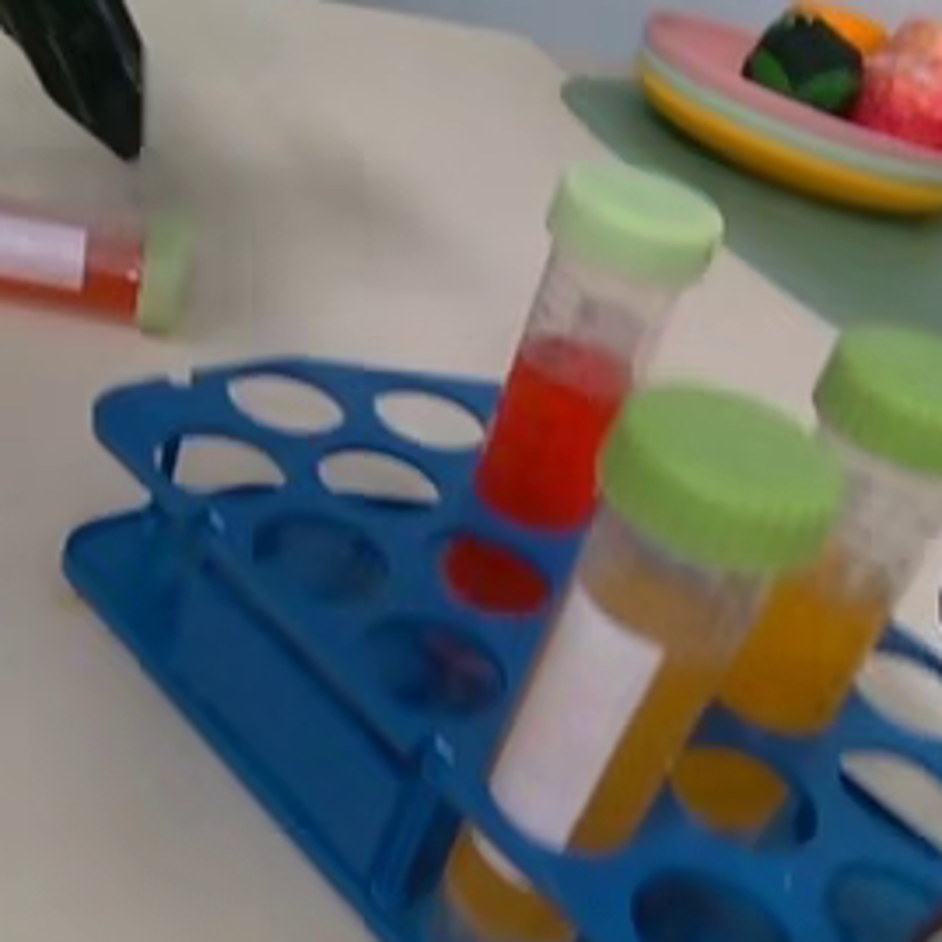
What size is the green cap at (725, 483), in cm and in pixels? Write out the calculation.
Actual span ≈ 3.4 cm
Edges: (618, 429), (824, 533)
Span in pixels = √((824 - 618)² + (533 - 429)²) = 231 px
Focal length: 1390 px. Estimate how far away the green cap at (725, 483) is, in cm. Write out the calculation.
Depth = focal length · actual span / span in pixels = 1390 · 3.4 / 231 = 20.5 cm
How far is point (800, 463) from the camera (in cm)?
21.0
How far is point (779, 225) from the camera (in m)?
0.688
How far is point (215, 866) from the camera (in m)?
0.271
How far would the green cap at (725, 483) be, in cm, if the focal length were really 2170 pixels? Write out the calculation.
Depth = focal length · actual span / span in pixels = 2170 · 3.4 / 231 = 31.9 cm
